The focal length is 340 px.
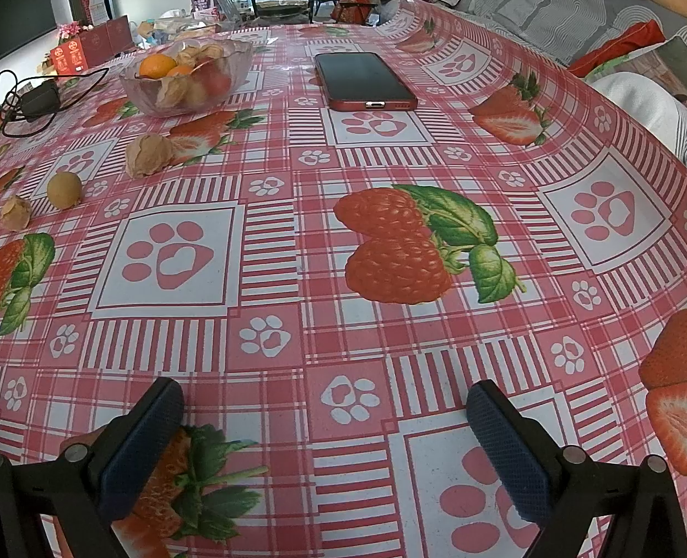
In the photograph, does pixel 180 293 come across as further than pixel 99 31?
No

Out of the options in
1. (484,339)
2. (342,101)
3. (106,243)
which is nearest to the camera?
(484,339)

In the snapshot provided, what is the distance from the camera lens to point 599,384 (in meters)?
0.113

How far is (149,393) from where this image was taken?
0.284 feet

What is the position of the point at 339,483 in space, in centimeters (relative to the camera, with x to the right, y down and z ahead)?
(0.0, 6.5, 9.4)

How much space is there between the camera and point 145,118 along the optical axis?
25.2 centimetres

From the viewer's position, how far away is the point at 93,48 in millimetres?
1473

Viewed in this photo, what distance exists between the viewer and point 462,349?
12.5cm

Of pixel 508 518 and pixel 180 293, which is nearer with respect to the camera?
pixel 508 518

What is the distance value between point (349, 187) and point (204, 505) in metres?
0.165

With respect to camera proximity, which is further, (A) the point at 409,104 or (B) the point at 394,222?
(A) the point at 409,104

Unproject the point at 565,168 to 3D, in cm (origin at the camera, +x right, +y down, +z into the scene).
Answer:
(15.4, -7.6, 19.0)

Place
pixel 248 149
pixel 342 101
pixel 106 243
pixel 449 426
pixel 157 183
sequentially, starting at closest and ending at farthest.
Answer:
pixel 449 426 < pixel 106 243 < pixel 157 183 < pixel 248 149 < pixel 342 101

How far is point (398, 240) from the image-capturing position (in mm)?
159

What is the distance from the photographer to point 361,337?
0.128 meters

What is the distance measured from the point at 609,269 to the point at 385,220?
0.131 meters

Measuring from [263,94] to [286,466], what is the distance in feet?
0.956

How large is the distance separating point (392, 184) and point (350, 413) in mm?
128

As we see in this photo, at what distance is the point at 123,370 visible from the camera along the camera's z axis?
0.110 metres

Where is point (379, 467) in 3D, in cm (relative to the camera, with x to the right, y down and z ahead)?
(1.2, 6.1, 9.8)

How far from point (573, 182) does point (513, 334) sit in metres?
0.131

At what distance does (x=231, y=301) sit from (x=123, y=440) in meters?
0.078

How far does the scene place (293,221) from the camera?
0.165m
